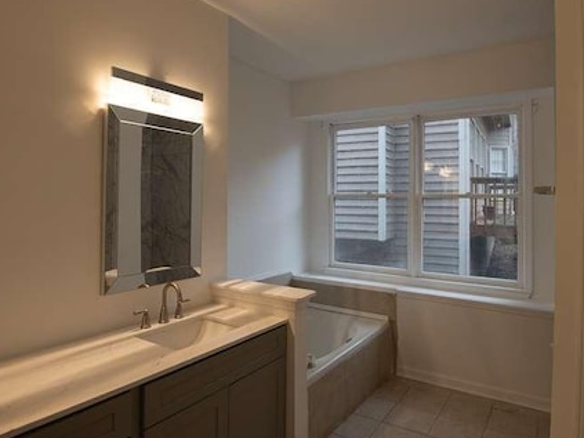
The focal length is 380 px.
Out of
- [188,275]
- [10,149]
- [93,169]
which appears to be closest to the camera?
[10,149]

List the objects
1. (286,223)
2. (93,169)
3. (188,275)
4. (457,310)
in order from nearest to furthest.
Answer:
(93,169) → (188,275) → (457,310) → (286,223)

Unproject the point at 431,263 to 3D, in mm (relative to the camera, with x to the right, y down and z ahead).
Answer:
(1324, 410, 3652)

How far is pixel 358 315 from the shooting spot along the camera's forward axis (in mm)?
3488

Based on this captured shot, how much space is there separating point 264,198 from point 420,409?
2.10 metres

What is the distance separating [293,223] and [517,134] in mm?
2174

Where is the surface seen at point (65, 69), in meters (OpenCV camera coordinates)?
(-0.99, -0.65, 1.65)

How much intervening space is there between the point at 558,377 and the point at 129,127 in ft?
6.25

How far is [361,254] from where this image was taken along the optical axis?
4054mm

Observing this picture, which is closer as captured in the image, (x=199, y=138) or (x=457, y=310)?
(x=199, y=138)

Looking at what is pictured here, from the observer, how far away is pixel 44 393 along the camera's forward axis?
4.26 ft

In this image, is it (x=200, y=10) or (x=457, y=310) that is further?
(x=457, y=310)

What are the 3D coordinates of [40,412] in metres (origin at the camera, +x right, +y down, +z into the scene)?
(-0.76, 0.58, 1.19)

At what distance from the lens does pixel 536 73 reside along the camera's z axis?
2.80m

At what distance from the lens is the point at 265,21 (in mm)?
2501

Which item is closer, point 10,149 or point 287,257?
point 10,149

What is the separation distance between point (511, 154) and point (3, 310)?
3584mm

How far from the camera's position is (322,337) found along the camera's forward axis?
355cm

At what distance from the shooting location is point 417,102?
3.27 meters

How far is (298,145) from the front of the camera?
157 inches

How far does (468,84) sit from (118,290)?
9.64ft

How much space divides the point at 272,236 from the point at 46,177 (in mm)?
2263

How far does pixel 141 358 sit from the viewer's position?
1607 mm
